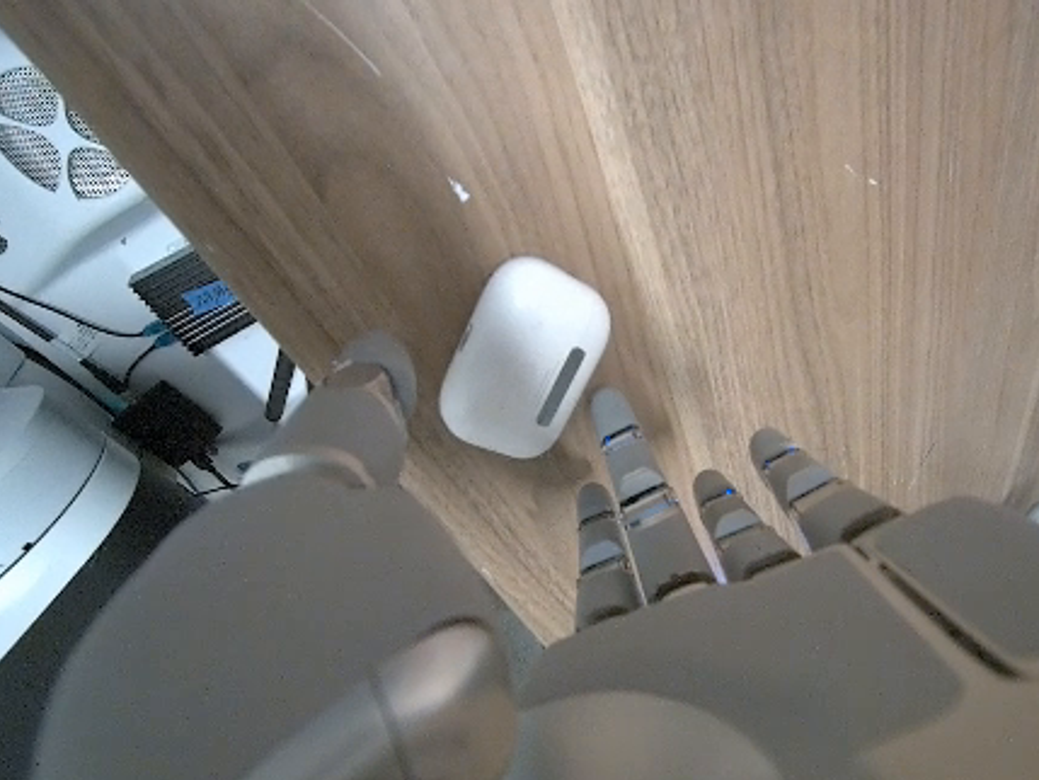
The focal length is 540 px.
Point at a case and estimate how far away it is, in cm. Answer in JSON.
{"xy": [524, 357], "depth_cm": 16.7}
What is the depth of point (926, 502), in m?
0.418
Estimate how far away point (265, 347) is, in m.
0.653
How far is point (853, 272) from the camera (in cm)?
25.1
